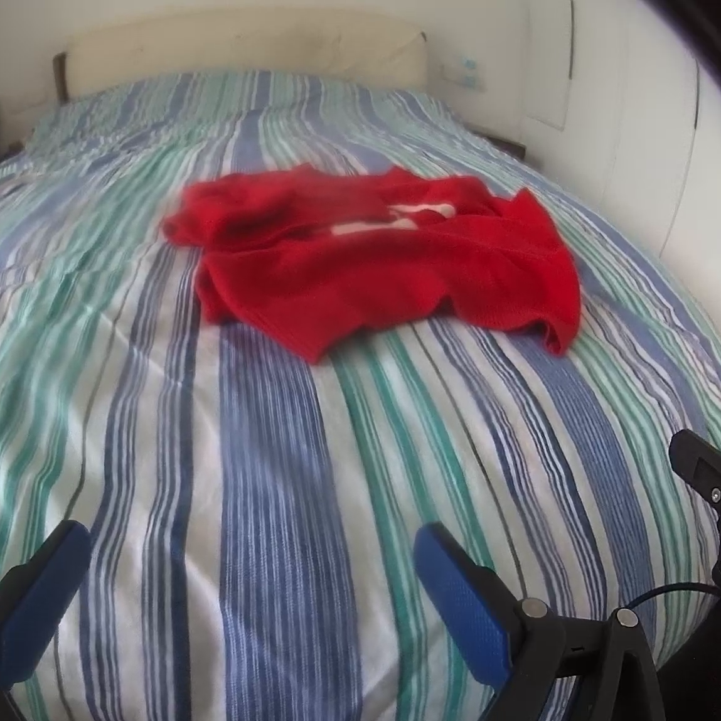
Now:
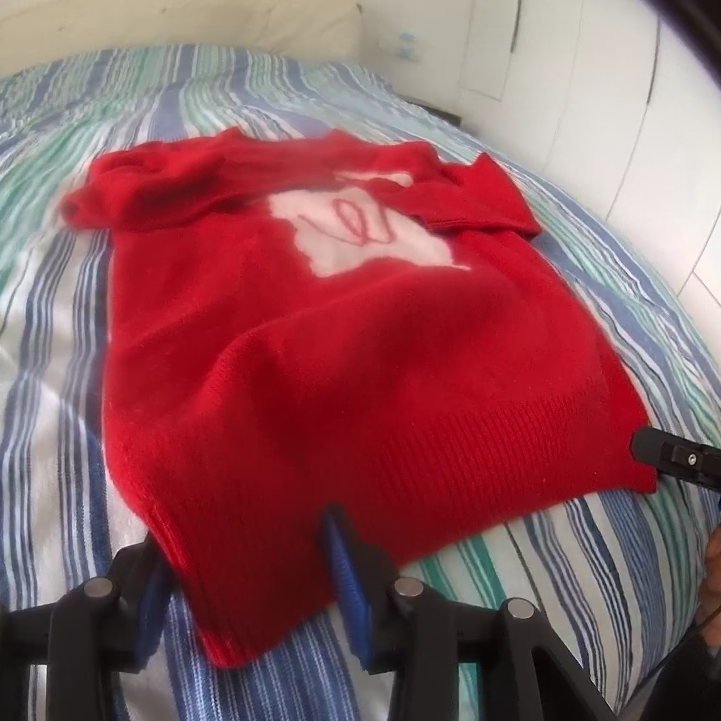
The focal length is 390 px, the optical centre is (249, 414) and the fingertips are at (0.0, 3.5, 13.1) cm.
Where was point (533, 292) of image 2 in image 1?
[547, 310]
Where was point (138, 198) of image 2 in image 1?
[226, 224]
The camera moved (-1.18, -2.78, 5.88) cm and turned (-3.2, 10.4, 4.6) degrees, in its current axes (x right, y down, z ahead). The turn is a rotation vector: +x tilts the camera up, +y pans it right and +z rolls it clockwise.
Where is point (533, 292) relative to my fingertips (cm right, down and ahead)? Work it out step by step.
Match in image 1: (547, 310)
Lens distortion: too large to triangulate
Estimated depth ≈ 20.4 cm
Right of the camera ≈ 19.4 cm
Down from the camera ≈ -8.4 cm
From the fingertips = (right, down, depth) − fingertips = (19.4, -8.4, 20.4) − (0.0, 3.5, 13.1) = (19.4, -11.9, 7.3) cm
Between the fingers? no
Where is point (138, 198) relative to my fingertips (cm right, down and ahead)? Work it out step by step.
Match in image 1: (226, 224)
Lens distortion: too large to triangulate
Estimated depth ≈ 22.9 cm
Right of the camera ≈ -7.6 cm
Down from the camera ≈ -14.8 cm
From the fingertips = (right, down, depth) − fingertips = (-7.6, -14.8, 22.9) − (0.0, 3.5, 13.1) = (-7.6, -18.3, 9.8) cm
Between the fingers? no
